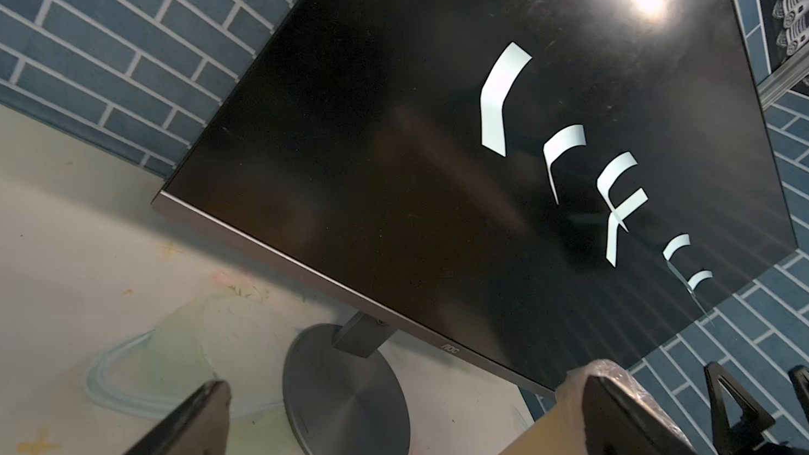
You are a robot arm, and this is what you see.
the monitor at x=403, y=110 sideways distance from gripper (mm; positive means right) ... -2
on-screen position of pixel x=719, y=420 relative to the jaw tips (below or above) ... below
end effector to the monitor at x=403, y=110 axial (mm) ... 173
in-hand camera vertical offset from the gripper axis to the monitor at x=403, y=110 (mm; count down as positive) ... -14
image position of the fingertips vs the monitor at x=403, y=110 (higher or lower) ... lower
